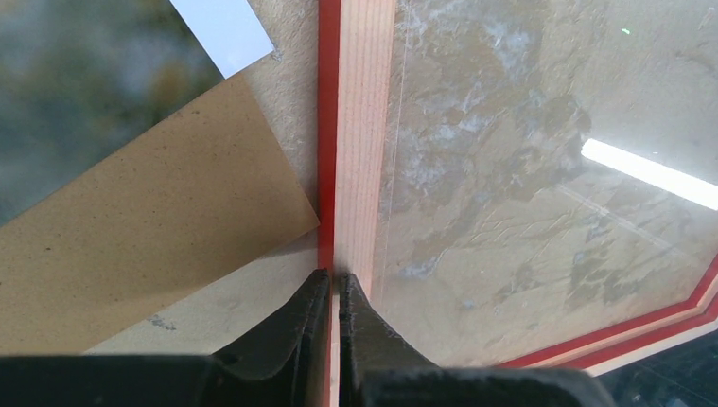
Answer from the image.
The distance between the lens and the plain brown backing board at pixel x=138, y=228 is 128 mm.
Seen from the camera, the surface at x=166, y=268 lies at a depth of 139 mm.
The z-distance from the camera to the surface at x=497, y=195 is 186 mm.
